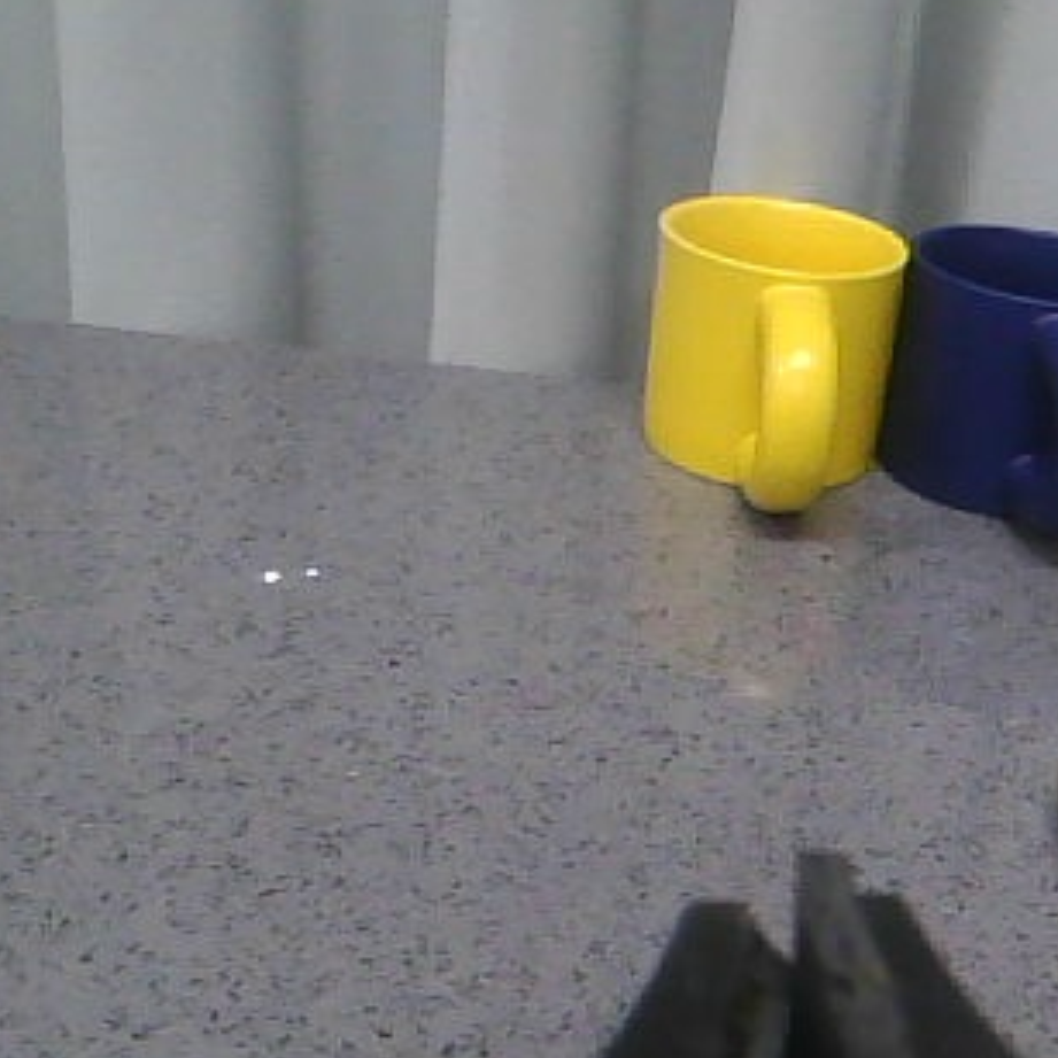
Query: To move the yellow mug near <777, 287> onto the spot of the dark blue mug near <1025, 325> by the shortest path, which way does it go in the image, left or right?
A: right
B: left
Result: A
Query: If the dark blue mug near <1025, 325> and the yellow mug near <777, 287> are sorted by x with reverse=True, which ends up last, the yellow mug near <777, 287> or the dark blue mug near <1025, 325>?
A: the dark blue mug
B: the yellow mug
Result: B
